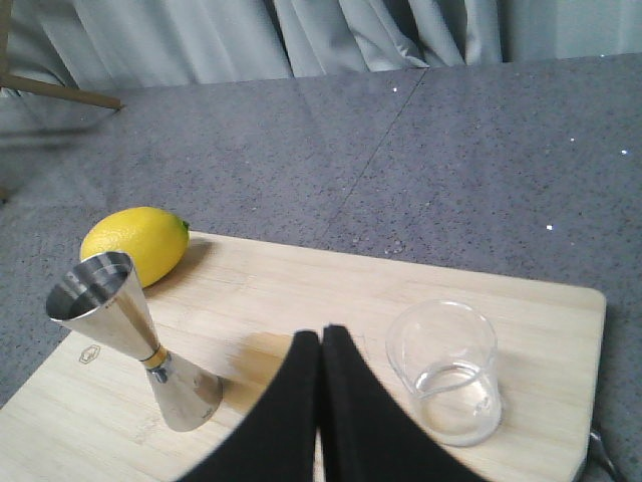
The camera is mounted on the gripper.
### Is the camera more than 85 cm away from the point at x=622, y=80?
no

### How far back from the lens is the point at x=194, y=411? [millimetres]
304 mm

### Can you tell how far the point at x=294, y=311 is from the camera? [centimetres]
35.2 cm

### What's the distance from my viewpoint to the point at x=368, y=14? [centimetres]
57.9 cm

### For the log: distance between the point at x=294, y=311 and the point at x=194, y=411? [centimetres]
9.2 cm

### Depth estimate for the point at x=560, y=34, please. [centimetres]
53.4 cm

